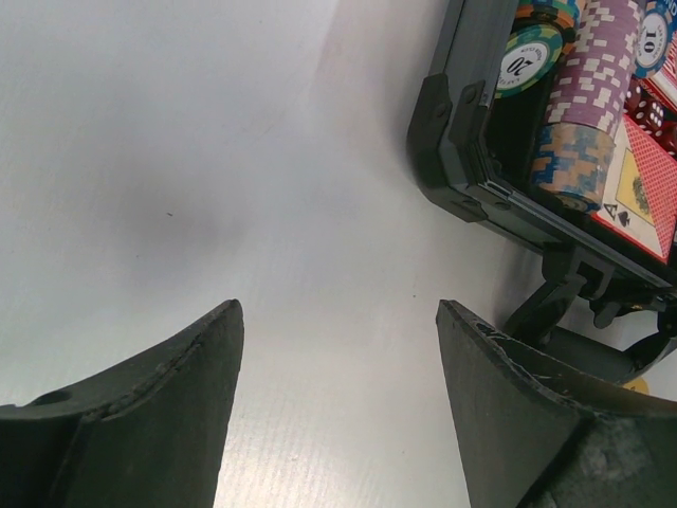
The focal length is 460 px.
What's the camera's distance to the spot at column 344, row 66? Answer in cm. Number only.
19.1
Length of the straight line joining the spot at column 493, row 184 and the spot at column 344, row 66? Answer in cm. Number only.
8.0
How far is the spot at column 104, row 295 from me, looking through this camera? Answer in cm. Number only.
15.1
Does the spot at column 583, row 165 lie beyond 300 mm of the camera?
nope
